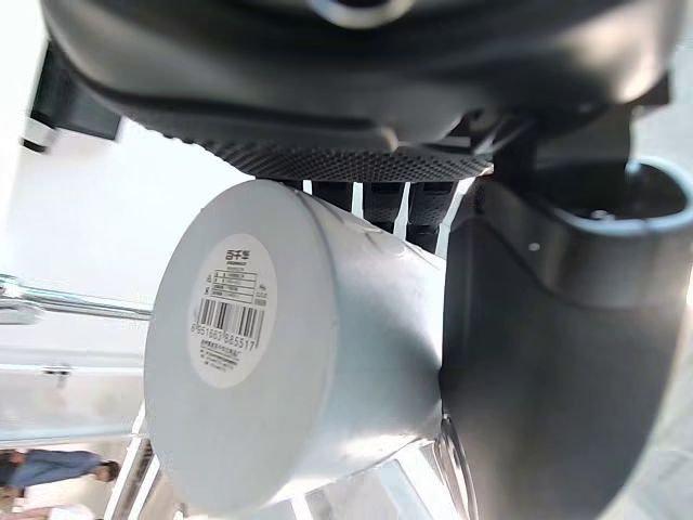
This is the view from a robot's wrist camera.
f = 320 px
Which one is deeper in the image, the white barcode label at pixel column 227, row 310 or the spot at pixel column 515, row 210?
white barcode label at pixel column 227, row 310
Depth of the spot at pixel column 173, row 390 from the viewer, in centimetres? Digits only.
7.5
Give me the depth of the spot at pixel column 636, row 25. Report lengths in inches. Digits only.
1.4
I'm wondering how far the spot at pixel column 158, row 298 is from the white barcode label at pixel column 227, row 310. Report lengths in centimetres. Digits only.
3.3
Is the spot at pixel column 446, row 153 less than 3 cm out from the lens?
no
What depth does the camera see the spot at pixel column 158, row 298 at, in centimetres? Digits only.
8.9
